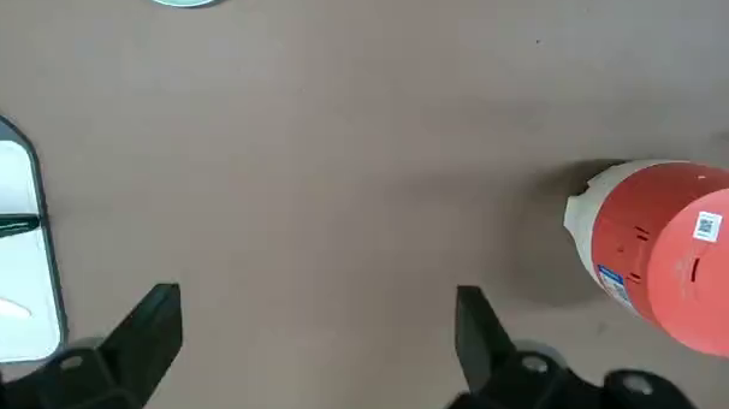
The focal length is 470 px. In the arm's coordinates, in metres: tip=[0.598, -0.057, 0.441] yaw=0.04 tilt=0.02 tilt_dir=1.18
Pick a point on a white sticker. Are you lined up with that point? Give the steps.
White sticker: pixel (709, 221)
Spot straight below the gripper: (342, 144)
Error right in the picture ≈ 0.338 m
Error up in the picture ≈ -0.054 m
Picture right, in the arm's axes = (cos(yaw), sin(yaw)) = (cos(0.04), sin(0.04)) = (0.999, 0.040)
Picture up, in the arm's axes = (-sin(yaw), cos(yaw)) = (-0.040, 0.999)
Move = error right × picture right + error up × picture up = 0.338 × (0.999, 0.040) + (-0.054) × (-0.040, 0.999) = (0.340, -0.040) m
Target = tip + move = (0.598, -0.057) + (0.340, -0.040) = (0.938, -0.097) m
Distance to move = √(0.340² + (-0.040)²) = 0.342 m
Lined up (within 0.02 m)? 0.342 ≥ 0.02, so no
